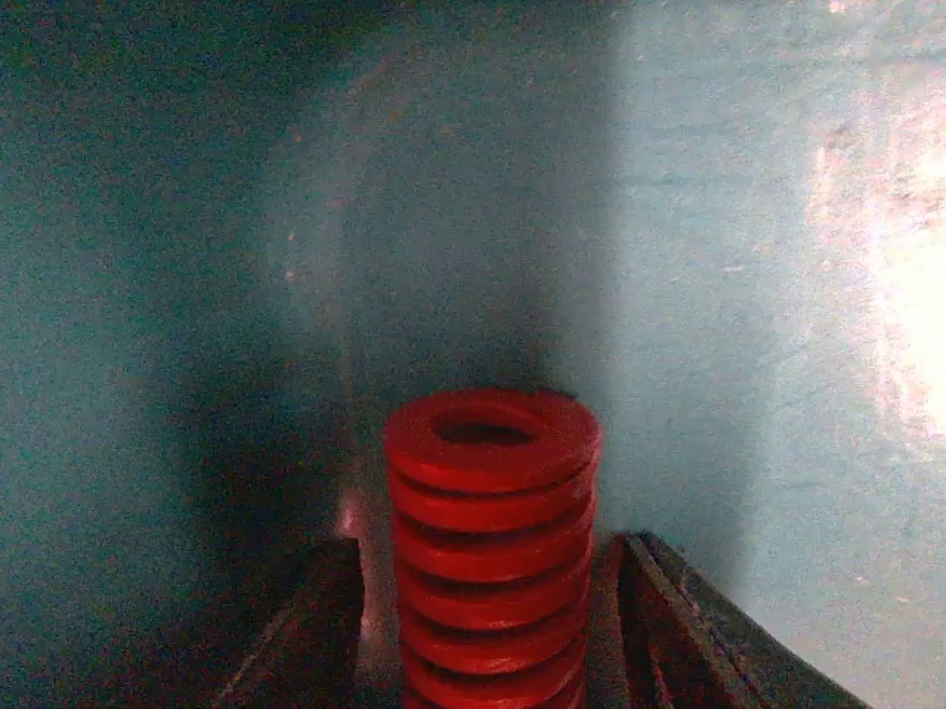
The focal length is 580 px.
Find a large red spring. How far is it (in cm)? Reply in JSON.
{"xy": [491, 466], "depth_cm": 7.2}
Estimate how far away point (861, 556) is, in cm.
8.4
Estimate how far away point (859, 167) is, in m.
0.070
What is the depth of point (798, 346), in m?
0.078
